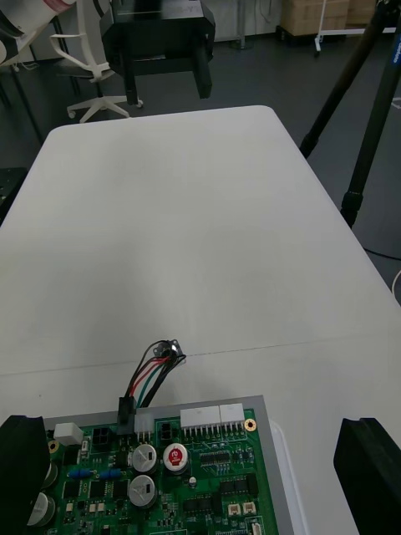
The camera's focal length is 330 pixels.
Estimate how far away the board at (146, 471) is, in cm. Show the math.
Real size: about 15.7 cm
Opposite edges: (58, 471), (266, 471)
Size in pixels = 266 - 58 = 208 px
Depth = focal length * real size / size in pixels = 330 * 15.7 / 208 = 24.9 cm
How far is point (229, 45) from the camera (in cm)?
433.3
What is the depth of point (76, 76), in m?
2.671
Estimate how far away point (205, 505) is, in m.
0.225
